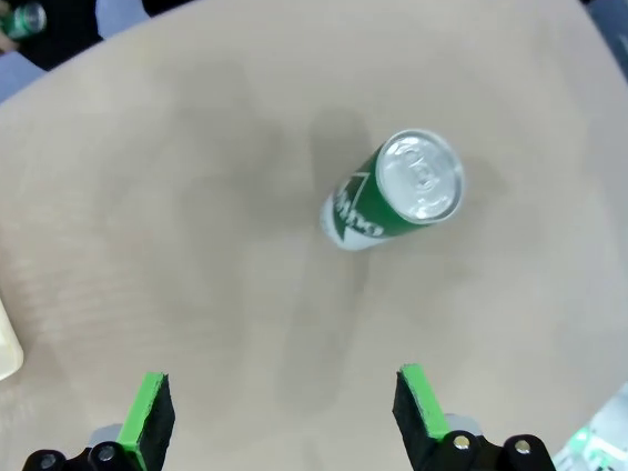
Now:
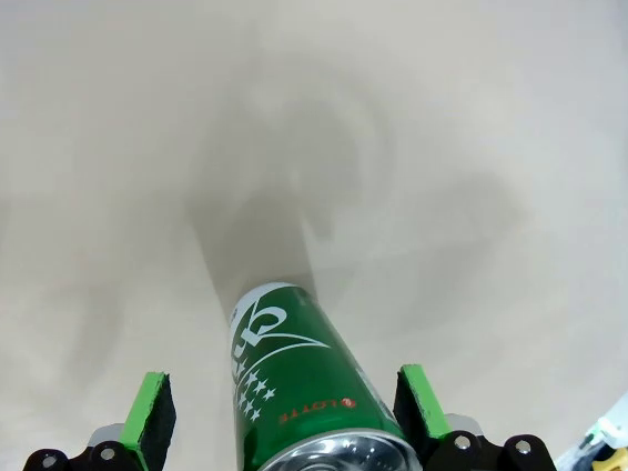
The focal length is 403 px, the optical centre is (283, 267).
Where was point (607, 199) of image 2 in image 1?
[570, 193]
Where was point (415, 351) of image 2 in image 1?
[441, 267]
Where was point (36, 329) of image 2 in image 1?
[177, 196]
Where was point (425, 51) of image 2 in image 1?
[440, 83]
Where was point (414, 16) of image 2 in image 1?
[434, 65]
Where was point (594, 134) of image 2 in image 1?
[553, 147]
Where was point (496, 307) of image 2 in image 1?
[496, 248]
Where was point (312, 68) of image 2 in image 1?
[380, 81]
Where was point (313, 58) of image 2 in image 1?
[380, 76]
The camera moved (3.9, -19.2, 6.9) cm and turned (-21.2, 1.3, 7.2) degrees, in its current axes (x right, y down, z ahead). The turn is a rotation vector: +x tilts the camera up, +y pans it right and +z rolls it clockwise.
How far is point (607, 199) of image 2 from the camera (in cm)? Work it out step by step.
Same point in image 1: (570, 193)
Lens distortion: too large to triangulate
Depth by eye ≈ 23.5 cm
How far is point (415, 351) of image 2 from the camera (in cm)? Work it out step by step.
Same point in image 1: (441, 267)
Lens distortion: too large to triangulate
Depth by eye ≈ 24.4 cm
